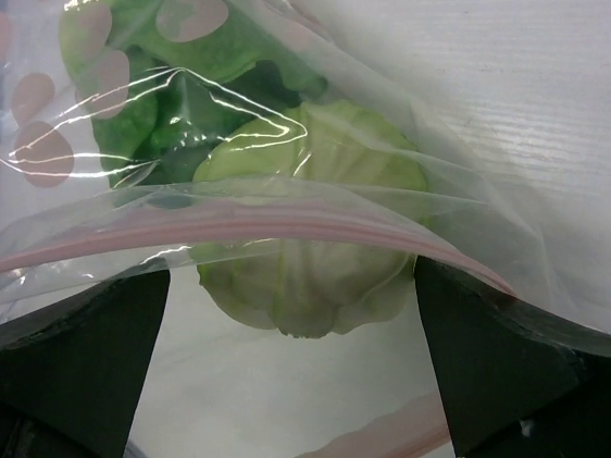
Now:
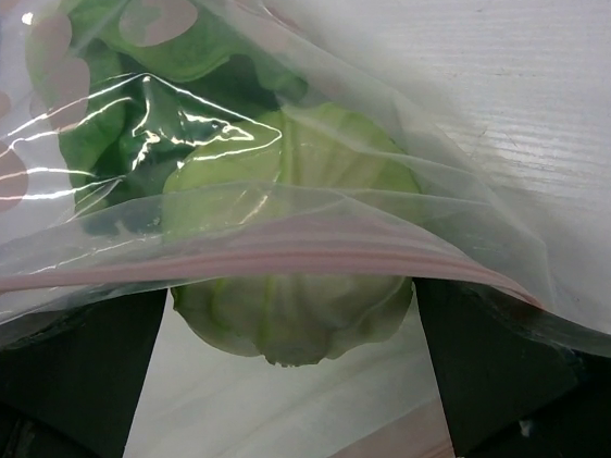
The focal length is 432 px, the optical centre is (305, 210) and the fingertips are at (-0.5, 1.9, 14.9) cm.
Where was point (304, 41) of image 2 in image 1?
[324, 41]
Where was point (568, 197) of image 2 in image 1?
[540, 180]
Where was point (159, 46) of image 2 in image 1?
[192, 43]
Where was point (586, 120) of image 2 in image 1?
[557, 111]
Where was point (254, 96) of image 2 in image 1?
[278, 93]
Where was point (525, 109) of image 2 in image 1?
[505, 101]
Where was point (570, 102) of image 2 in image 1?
[544, 96]
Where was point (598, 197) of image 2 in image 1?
[566, 180]
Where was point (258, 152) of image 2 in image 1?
[278, 146]
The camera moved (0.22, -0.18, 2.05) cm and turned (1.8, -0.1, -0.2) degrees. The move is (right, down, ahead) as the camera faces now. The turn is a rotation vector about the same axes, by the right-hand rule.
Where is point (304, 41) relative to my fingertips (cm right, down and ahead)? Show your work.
Same point in image 1: (324, 41)
Lens distortion: too large to triangulate
Depth by eye: about 20.8 cm
Right of the camera = (x - centre x) * depth / focal length = (304 - 305) * 20.8 / 432 = 0.0 cm
Down from the camera = (y - centre y) * depth / focal length = (41 - 210) * 20.8 / 432 = -8.1 cm
From the fingertips = (right, down, depth) - fingertips = (0.0, -8.1, 20.8) - (-0.5, 1.9, 14.9) = (0.5, -10.0, 5.9) cm
Would closing now pinch that exact spot? no
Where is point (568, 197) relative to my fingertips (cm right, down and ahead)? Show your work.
Same point in image 1: (540, 180)
Lens distortion: small
With the camera's turn undone = (540, 180) rotated by (-1.8, 0.1, 0.2) degrees = (541, 194)
Parallax in x = 541 - 568 = -27 px
Pixels from centre = 541 - 305 = 236 px
Depth = (focal length * move right - pixels from centre * move ahead) / parallax = (432 * 0.22 - 236 * 2.05) / (-27) = (95.04 - 483.8) / (-27) = -388.76 / (-27) = 14.4 cm
Right of the camera = (x - centre x) * depth / focal length = (568 - 305) * 14.4 / 432 = 8.8 cm
Down from the camera = (y - centre y) * depth / focal length = (197 - 210) * 14.4 / 432 = -0.4 cm
From the fingertips = (right, down, depth) - fingertips = (8.8, -0.4, 14.4) - (-0.5, 1.9, 14.9) = (9.3, -2.3, -0.5) cm
Would closing now pinch that exact spot? no
